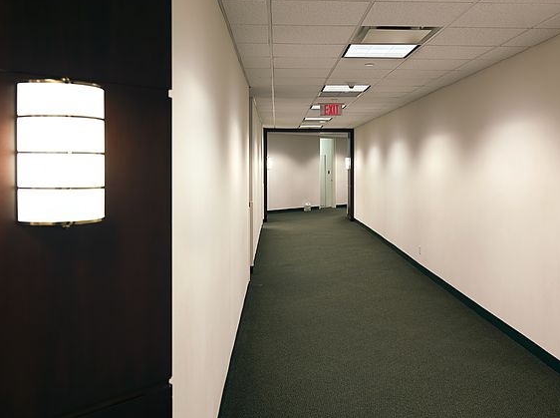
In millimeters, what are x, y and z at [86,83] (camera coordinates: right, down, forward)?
(-442, -288, 1174)

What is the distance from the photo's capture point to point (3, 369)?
1.14 meters

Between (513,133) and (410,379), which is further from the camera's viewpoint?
(513,133)

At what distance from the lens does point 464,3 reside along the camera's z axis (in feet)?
9.12

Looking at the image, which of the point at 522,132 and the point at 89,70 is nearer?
the point at 89,70

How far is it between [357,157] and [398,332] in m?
8.49

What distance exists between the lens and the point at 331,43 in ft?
12.2

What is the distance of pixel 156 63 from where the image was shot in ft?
4.45

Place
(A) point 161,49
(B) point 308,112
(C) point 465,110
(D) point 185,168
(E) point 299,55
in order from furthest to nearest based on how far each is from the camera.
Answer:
(B) point 308,112, (C) point 465,110, (E) point 299,55, (D) point 185,168, (A) point 161,49

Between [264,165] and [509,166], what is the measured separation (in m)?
8.25

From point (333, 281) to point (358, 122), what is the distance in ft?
18.2

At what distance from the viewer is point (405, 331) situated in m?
4.55

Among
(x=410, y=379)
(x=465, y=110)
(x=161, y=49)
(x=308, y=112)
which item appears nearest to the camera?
(x=161, y=49)

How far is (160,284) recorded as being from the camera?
4.60 ft

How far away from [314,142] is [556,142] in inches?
508

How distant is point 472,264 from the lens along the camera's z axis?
5171mm

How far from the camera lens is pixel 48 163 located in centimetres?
110

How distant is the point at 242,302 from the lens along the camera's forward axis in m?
5.15

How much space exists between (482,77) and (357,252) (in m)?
4.30

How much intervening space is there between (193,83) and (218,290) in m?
1.34

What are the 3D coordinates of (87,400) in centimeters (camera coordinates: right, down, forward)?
(-47, 47, 127)

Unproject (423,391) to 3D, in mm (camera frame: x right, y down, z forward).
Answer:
(970, 1224, 3322)

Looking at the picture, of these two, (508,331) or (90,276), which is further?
(508,331)
